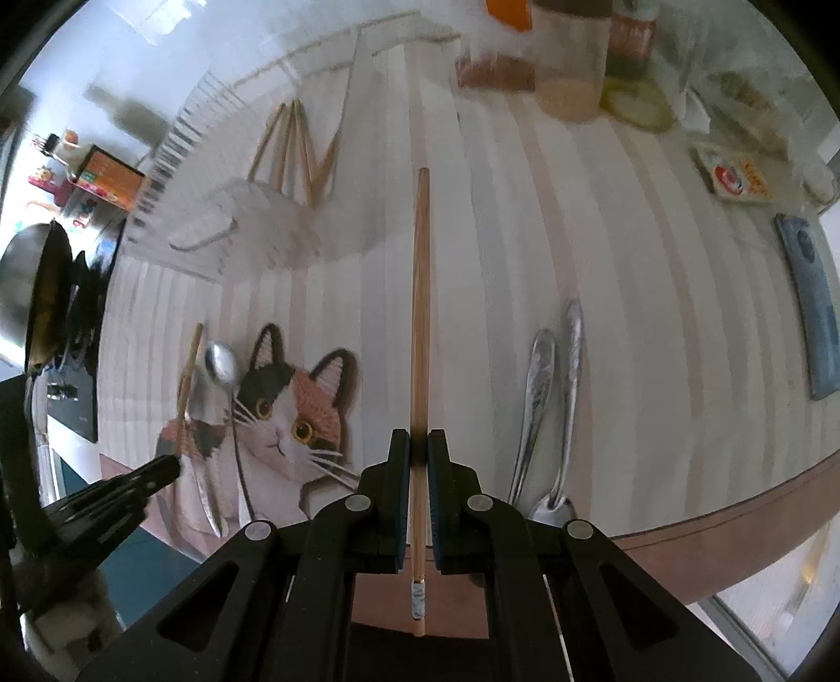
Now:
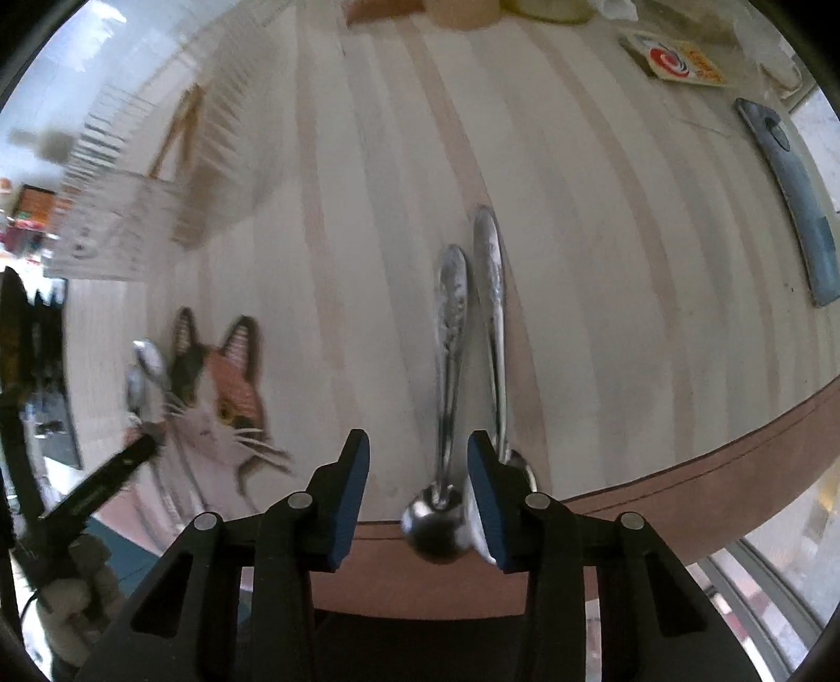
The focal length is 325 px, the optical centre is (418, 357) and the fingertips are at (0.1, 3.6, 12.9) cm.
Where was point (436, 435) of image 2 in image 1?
[513, 480]
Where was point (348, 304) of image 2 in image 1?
[449, 360]
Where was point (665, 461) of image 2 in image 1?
[677, 516]
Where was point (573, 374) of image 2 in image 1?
[619, 442]
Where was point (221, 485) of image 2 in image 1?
[281, 498]
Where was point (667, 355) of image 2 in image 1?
[689, 434]
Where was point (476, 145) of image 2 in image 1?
[573, 242]
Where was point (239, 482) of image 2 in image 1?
[303, 498]
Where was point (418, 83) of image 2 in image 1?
[527, 168]
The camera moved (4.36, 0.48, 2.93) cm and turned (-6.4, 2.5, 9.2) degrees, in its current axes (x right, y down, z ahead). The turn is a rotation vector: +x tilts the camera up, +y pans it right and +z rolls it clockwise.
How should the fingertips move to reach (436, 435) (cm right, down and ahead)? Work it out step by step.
In image 1: (513, 480)
Lens distortion: too large to triangulate
Estimated depth ~ 14.7 cm
Right of the camera = (x - centre x) * depth / focal length = (436 - 418) * 14.7 / 325 = 0.8 cm
Down from the camera = (y - centre y) * depth / focal length = (435 - 357) * 14.7 / 325 = 3.5 cm
From the fingertips = (right, down, depth) - fingertips = (0.8, 3.5, 14.7) - (0.1, 3.6, 12.9) = (0.7, -0.1, 1.8) cm
Between the fingers? no
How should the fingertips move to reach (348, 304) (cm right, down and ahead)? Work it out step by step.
In image 1: (449, 360)
Lens distortion: small
Without the rotation = (449, 360) rotated by (6.4, -2.5, -9.2) degrees = (432, 320)
Shift in x = 432 - 348 = 84 px
Pixels from centre = 432 - 418 = 14 px
Depth = (focal length * move right - pixels from centre * move ahead) / shift = (325 * 4.36 - 14 * 2.93) / 84 = (1417 - 41.02) / 84 = 1375.98 / 84 = 16.4 cm
Right of the camera = (x - centre x) * depth / focal length = (348 - 418) * 16.4 / 325 = -3.5 cm
Down from the camera = (y - centre y) * depth / focal length = (304 - 357) * 16.4 / 325 = -2.7 cm
From the fingertips = (right, down, depth) - fingertips = (-3.5, -2.7, 16.4) - (0.1, 3.6, 12.9) = (-3.6, -6.3, 3.5) cm
Between the fingers? no
